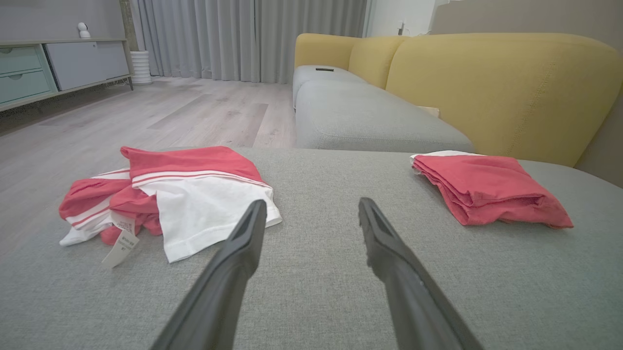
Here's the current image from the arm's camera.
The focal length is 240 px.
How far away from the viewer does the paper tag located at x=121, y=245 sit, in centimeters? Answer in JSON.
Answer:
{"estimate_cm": 21.9}
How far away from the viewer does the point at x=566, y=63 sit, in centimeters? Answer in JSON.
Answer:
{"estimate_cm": 59.3}
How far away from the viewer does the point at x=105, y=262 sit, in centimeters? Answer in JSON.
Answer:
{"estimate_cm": 20.7}
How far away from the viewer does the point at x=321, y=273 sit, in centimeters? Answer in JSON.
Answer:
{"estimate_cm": 23.0}
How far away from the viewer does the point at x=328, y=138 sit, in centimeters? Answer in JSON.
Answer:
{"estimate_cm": 72.1}
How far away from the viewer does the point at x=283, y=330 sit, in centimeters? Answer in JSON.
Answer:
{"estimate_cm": 18.8}
